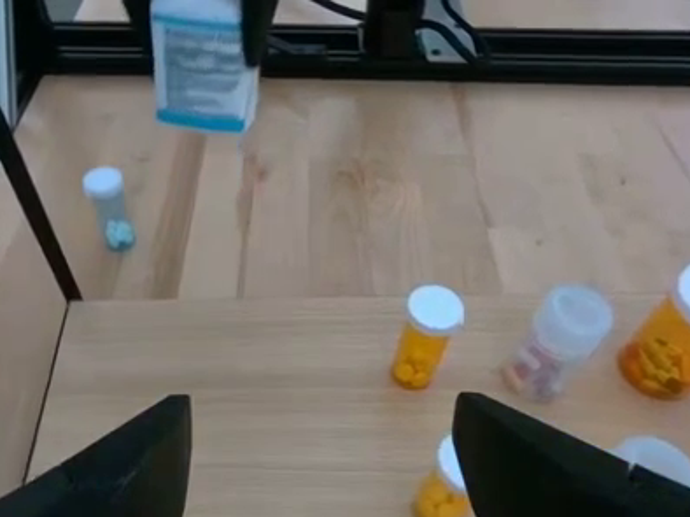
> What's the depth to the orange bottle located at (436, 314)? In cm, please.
26.4
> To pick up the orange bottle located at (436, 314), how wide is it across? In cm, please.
2.3
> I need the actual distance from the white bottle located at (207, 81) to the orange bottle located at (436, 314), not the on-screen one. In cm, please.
15.5
